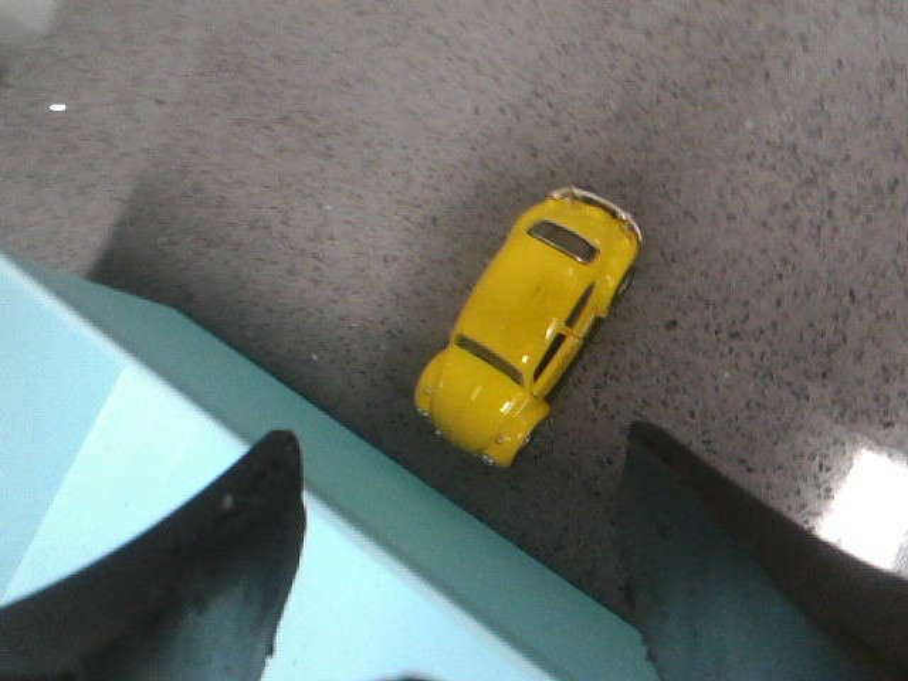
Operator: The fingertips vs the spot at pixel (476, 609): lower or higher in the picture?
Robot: Higher.
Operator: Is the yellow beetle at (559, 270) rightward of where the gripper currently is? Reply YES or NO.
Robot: YES.
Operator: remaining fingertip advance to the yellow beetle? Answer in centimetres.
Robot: 12.6 cm.
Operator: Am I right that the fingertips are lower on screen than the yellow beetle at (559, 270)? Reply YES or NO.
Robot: YES.
